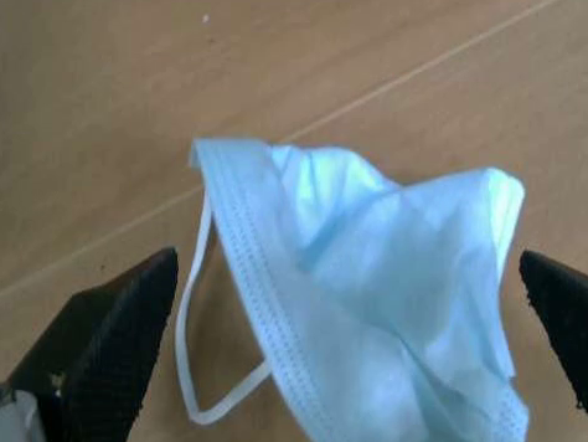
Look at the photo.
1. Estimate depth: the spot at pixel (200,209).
The spot at pixel (200,209) sits about 0.195 meters away.
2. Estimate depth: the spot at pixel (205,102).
The spot at pixel (205,102) sits about 0.217 meters away.
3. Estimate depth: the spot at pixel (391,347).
The spot at pixel (391,347) sits about 0.142 meters away.
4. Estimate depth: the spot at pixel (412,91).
The spot at pixel (412,91) sits about 0.214 meters away.
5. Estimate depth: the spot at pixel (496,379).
The spot at pixel (496,379) sits about 0.139 meters away.
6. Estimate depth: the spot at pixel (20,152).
The spot at pixel (20,152) sits about 0.211 meters away.
